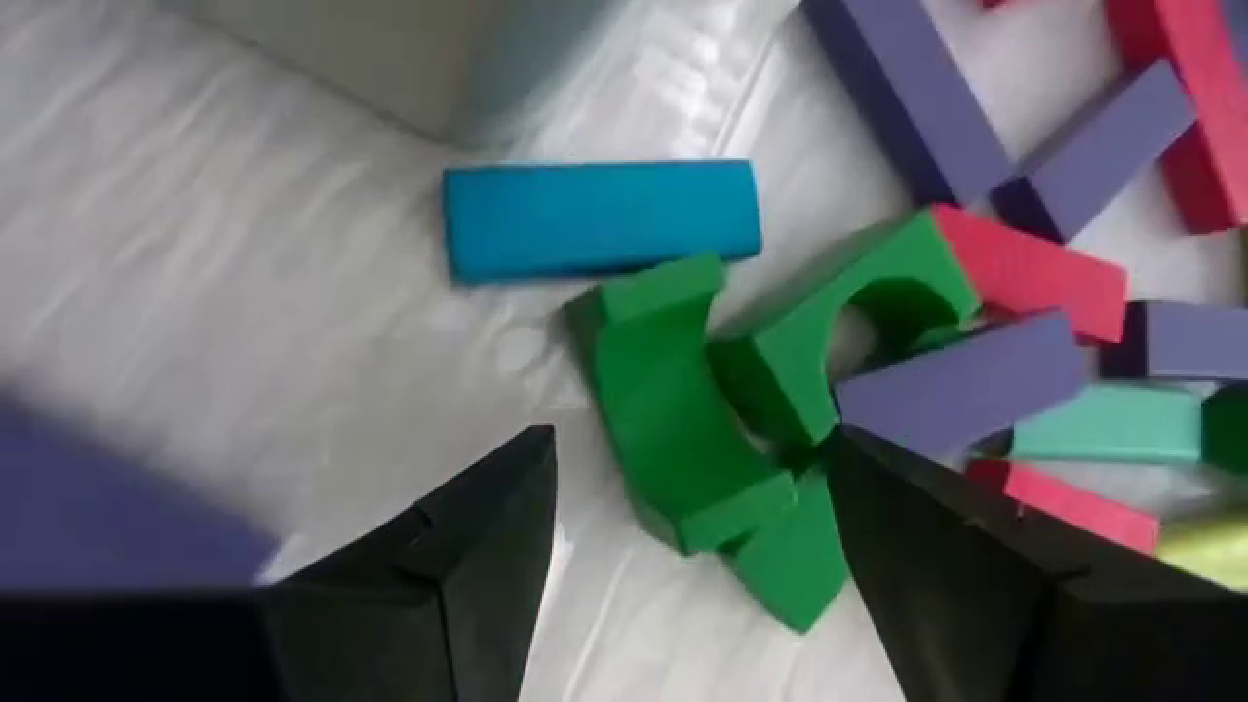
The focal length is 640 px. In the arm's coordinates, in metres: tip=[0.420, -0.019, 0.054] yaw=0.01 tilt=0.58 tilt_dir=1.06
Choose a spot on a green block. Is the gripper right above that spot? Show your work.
Green block: pixel (708, 488)
Where the gripper would land: (595, 453)
Gap right in the picture ≈ 0.020 m
Gap up in the picture ≈ -0.007 m
Picture right, in the arm's axes = (cos(yaw), sin(yaw)) = (cos(0.01), sin(0.01)) = (1.000, 0.010)
Picture up, in the arm's axes = (-sin(yaw), cos(yaw)) = (-0.010, 1.000)
Move = gap right × picture right + gap up × picture up = 0.020 × (1.000, 0.010) + (-0.007) × (-0.010, 1.000) = (0.020, -0.007) m
New position = tip + move = (0.420, -0.019) + (0.020, -0.007) = (0.440, -0.026) m
Length of the move = √(0.020² + (-0.007)²) = 0.021 m
Lined up (within 0.02 m)? 0.021 ≥ 0.02, so no
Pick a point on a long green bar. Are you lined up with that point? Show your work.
Long green bar: pixel (1128, 422)
Where the gripper would land: (595, 453)
Gap right in the picture ≈ 0.161 m
Gap up in the picture ≈ 0.009 m
Picture right, in the arm's axes = (cos(yaw), sin(yaw)) = (cos(0.01), sin(0.01)) = (1.000, 0.010)
Picture up, in the arm's axes = (-sin(yaw), cos(yaw)) = (-0.010, 1.000)
Move = gap right × picture right + gap up × picture up = 0.161 × (1.000, 0.010) + 0.009 × (-0.010, 1.000) = (0.161, 0.011) m
New position = tip + move = (0.420, -0.019) + (0.161, 0.011) = (0.581, -0.008) m
Length of the move = √(0.161² + 0.011²) = 0.161 m
Lined up (within 0.02 m)? 0.161 ≥ 0.02, so no
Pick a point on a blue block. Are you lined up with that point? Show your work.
Blue block: pixel (599, 217)
Where the gripper would land: (595, 453)
Gap right in the picture ≈ -0.005 m
Gap up in the picture ≈ 0.054 m
Picture right, in the arm's axes = (cos(yaw), sin(yaw)) = (cos(0.01), sin(0.01)) = (1.000, 0.010)
Picture up, in the arm's axes = (-sin(yaw), cos(yaw)) = (-0.010, 1.000)
Move = gap right × picture right + gap up × picture up = -0.005 × (1.000, 0.010) + 0.054 × (-0.010, 1.000) = (-0.006, 0.054) m
New position = tip + move = (0.420, -0.019) + (-0.006, 0.054) = (0.414, 0.035) m
Length of the move = √((-0.006)² + 0.054²) = 0.054 m
Lined up (within 0.02 m)? 0.054 ≥ 0.02, so no
